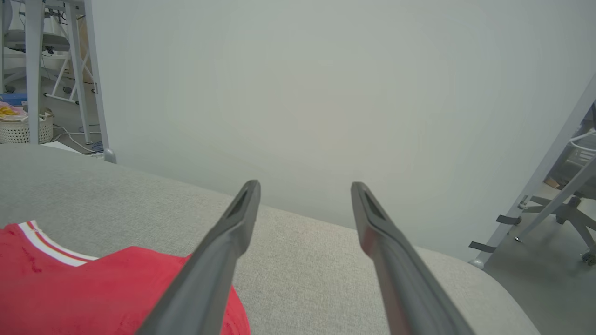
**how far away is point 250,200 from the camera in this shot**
9.7 cm

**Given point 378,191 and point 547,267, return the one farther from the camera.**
point 547,267

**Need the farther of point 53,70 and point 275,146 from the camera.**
point 53,70

